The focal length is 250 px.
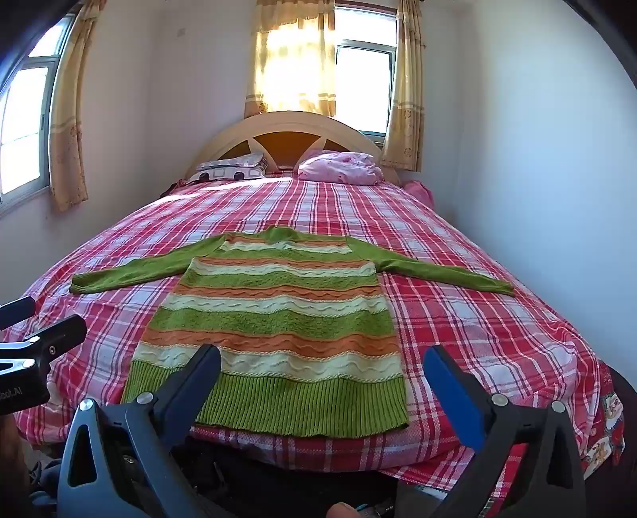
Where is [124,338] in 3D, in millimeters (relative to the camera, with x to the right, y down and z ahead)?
(-334, 108, 309)

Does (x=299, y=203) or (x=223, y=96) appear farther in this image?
(x=223, y=96)

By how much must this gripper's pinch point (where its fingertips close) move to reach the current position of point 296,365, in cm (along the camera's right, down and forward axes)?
(-3.1, 8.1, 17.2)

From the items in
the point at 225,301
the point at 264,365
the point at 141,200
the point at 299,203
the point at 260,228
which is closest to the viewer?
the point at 264,365

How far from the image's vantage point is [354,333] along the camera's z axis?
0.34 metres

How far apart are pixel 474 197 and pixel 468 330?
75.57 inches

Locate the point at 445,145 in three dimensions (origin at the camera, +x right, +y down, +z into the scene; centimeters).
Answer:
(115.6, -119.2, 182.4)

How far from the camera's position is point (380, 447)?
8.57 inches

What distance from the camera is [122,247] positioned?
23.98 inches

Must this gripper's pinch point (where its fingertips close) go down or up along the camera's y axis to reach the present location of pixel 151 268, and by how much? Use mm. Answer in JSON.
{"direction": "up", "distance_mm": 52}

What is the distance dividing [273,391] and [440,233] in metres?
0.78

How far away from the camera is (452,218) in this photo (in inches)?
84.02

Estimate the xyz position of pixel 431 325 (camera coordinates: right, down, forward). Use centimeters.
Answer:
(18.6, 8.5, 37.4)

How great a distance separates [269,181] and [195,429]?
58.97 inches

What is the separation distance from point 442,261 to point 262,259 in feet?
1.52

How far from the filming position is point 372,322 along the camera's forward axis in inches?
14.63

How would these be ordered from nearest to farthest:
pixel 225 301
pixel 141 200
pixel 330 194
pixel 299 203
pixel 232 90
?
pixel 225 301, pixel 299 203, pixel 330 194, pixel 232 90, pixel 141 200

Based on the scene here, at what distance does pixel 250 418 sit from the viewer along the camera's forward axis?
23.7 cm

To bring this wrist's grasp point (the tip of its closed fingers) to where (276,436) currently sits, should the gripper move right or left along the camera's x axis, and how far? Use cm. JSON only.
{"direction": "left", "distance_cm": 4.9}

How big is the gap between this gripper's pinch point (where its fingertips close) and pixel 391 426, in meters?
0.18

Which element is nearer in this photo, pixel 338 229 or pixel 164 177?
pixel 338 229

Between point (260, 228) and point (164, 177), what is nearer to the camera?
point (260, 228)

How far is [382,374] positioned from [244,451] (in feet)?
0.65

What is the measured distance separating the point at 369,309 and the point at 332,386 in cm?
16.1

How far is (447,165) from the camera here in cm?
191.7

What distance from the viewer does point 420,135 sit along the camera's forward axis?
1.70 meters

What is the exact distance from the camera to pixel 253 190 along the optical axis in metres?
1.26
